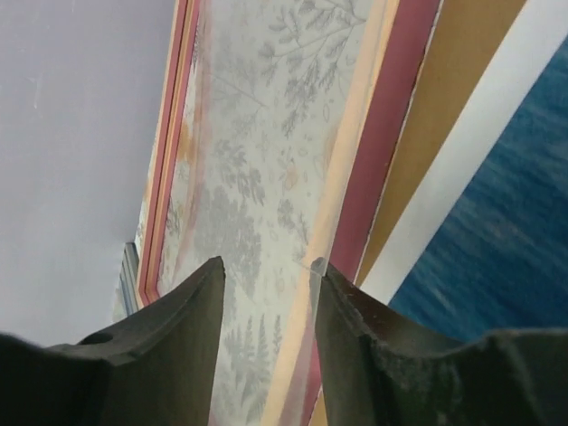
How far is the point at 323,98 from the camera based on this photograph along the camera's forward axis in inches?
8.42

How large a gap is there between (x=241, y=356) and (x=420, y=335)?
227 millimetres

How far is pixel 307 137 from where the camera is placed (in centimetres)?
22.4

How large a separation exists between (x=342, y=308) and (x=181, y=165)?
36.3cm

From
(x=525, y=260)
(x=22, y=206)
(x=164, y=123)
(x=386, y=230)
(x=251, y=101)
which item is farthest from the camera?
(x=22, y=206)

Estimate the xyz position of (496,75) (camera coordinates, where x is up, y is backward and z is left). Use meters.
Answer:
(0.044, -0.128, -0.068)

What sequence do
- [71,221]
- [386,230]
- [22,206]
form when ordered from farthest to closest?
[71,221], [22,206], [386,230]

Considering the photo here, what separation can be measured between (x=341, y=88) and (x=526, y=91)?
0.097 m

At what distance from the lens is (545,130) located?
11.6cm

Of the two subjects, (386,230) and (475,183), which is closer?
(475,183)

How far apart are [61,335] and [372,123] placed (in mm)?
772

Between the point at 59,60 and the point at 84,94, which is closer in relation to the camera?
the point at 59,60

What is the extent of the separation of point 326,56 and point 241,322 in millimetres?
186

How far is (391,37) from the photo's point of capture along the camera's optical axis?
0.149 metres

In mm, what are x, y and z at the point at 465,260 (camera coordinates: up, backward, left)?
(-16, -134, -61)

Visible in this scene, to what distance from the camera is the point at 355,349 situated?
0.227 feet

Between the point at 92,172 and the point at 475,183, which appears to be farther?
the point at 92,172

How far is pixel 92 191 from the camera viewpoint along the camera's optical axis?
592mm

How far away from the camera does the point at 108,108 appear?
53.6 centimetres

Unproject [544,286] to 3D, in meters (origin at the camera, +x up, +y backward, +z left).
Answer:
(-0.021, -0.114, -0.074)

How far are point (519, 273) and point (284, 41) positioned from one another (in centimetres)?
19.8

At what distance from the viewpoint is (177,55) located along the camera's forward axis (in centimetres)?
40.8

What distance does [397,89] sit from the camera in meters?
0.159
